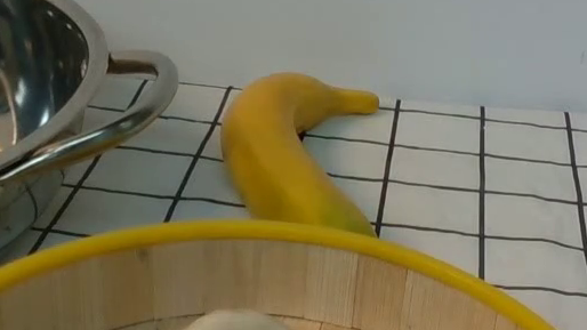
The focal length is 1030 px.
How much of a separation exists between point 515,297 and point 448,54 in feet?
0.62

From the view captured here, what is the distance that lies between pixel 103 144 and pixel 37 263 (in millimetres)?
62

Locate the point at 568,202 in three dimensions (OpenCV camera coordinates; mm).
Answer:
(133, 18, 497)

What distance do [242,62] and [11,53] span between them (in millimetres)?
134

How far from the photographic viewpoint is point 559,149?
54.5 centimetres

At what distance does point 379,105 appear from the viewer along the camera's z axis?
58.0 centimetres

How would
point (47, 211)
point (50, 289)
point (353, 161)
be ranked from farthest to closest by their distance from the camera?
1. point (353, 161)
2. point (47, 211)
3. point (50, 289)

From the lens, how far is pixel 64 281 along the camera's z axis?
0.35 metres

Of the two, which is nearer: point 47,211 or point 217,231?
point 217,231

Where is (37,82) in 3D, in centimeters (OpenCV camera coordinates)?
(-12.1, -3.9, 49.7)

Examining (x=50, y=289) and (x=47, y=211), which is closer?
(x=50, y=289)

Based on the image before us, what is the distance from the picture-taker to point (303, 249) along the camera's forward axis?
1.211 feet

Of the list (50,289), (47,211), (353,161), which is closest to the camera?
(50,289)

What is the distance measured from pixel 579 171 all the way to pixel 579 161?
11mm

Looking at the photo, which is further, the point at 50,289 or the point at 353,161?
the point at 353,161

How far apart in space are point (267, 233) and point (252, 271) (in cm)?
1.6

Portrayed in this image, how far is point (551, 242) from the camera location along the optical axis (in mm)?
466

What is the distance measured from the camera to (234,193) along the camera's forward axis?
1.613 ft

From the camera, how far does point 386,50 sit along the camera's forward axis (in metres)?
0.58

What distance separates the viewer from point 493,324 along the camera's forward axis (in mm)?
340

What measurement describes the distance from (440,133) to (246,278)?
211mm

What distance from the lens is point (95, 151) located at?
0.39 metres

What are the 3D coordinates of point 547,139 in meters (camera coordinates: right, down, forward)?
(0.136, -0.013, 0.552)
